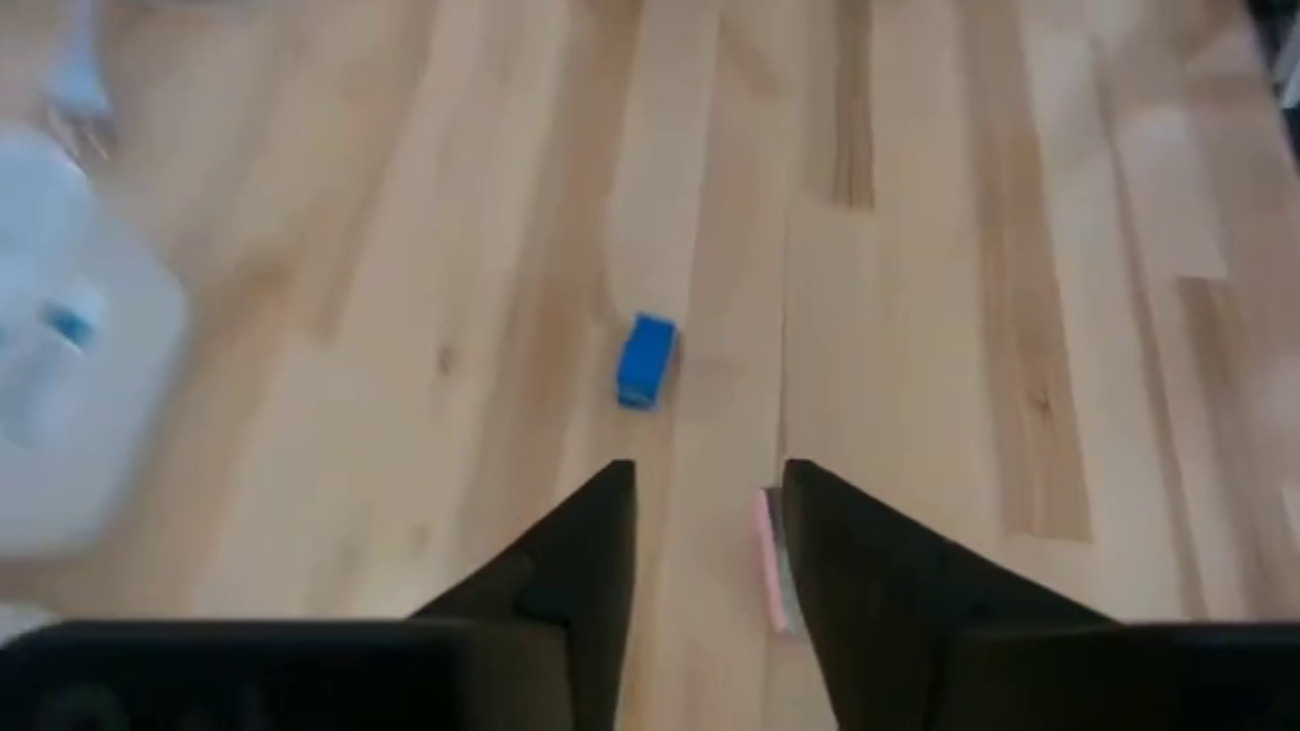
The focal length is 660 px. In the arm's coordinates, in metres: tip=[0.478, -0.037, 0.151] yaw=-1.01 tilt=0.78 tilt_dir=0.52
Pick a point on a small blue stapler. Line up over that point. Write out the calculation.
Small blue stapler: pixel (646, 360)
Where the gripper would land: (667, 594)
Offset right in the image ~ -0.008 m
Offset up in the image ~ 0.088 m
Image right, in the arm's axes = (cos(yaw), sin(yaw)) = (cos(-1.01), sin(-1.01)) = (0.532, -0.847)
Image up, in the arm's axes = (-sin(yaw), cos(yaw)) = (0.847, 0.532)
Move = offset right * image right + offset up * image up = -0.008 * (0.532, -0.847) + 0.088 * (0.847, 0.532) = (0.070, 0.054) m
Goal = tip + move = (0.478, -0.037) + (0.070, 0.054) = (0.548, 0.017) m
Distance to move = sqrt(0.070**2 + 0.054**2) = 0.088 m
Lined up before moving (within 0.02 m)? 0.088 >= 0.02, so no
